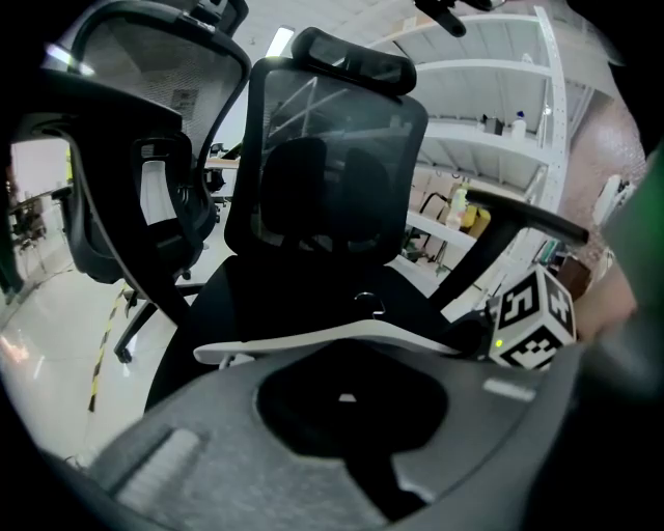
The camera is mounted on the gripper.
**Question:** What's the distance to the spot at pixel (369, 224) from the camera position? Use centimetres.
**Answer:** ~40.9 centimetres

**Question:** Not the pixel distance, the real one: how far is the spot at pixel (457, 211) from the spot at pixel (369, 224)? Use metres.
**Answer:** ~0.425 metres

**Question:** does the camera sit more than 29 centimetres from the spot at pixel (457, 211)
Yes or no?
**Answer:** yes

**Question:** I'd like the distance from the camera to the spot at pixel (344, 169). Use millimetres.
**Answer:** ~338 millimetres

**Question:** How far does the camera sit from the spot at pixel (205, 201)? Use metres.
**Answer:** ~0.425 metres

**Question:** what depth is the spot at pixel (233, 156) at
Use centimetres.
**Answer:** ~118.3 centimetres

